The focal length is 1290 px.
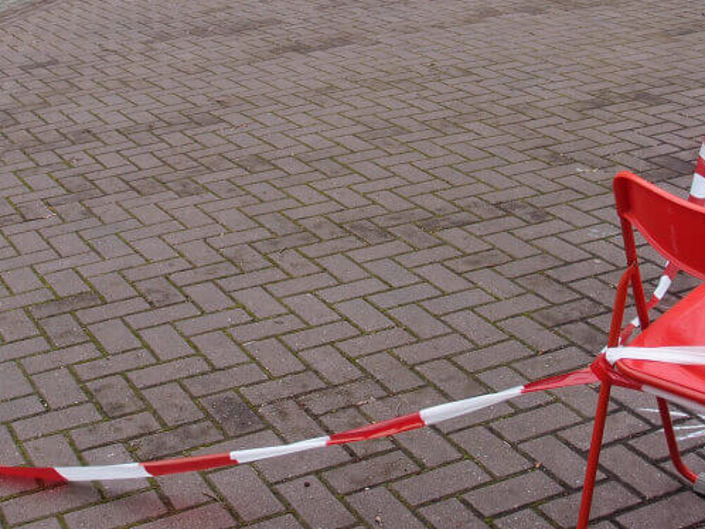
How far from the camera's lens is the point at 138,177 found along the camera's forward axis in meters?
6.00

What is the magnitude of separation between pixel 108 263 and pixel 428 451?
6.07 ft

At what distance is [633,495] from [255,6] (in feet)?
23.4

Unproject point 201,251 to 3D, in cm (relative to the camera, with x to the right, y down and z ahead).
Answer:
(-60, -5, 509)

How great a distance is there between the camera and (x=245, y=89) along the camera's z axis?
7431 millimetres

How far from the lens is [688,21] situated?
27.8 feet

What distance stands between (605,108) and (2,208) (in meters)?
3.09

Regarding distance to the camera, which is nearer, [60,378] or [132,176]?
[60,378]

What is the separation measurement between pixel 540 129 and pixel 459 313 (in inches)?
85.3

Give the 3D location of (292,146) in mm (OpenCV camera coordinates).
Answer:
(-297, -583, 6334)

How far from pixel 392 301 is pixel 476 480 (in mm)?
1154

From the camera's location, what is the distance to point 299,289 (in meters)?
4.71

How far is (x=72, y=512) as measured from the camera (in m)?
3.44

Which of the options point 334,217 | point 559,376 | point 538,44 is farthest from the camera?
point 538,44

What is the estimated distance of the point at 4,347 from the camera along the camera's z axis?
435 centimetres

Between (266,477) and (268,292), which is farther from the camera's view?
(268,292)

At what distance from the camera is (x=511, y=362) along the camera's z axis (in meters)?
4.12

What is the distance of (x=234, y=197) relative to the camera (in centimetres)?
567

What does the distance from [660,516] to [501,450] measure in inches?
19.3

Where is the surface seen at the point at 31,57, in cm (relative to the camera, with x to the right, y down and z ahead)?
(-218, -141, 861)

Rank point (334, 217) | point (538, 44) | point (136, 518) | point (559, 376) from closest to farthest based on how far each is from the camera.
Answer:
point (136, 518) < point (559, 376) < point (334, 217) < point (538, 44)

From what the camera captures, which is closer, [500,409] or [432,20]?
[500,409]

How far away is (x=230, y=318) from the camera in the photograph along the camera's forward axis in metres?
4.51
